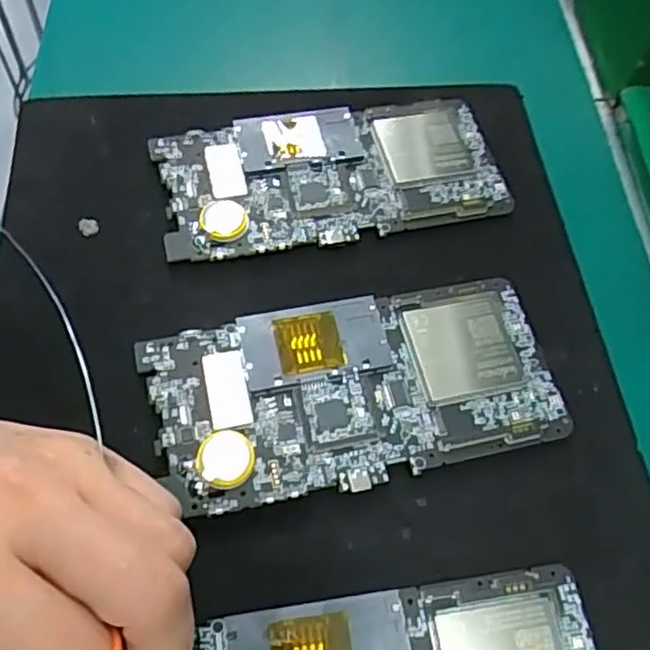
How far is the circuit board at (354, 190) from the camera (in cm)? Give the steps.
Edge pixels: (166, 211), (499, 167)
Physical size ≈ 15.0 cm
Size in pixels = √((499 - 166)² + (211 - 167)²) = 336 px
Focal length ≈ 650 px
Depth = focal length × physical size / size in pixels = 650 × 15.0 / 336 = 29.0 cm
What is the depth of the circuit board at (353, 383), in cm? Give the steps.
Edge pixels: (153, 446), (553, 380)
Physical size ≈ 15.4 cm
Size in pixels = √((553 - 153)² + (446 - 380)²) = 405 px
Depth = focal length × physical size / size in pixels = 650 × 15.4 / 405 = 24.7 cm
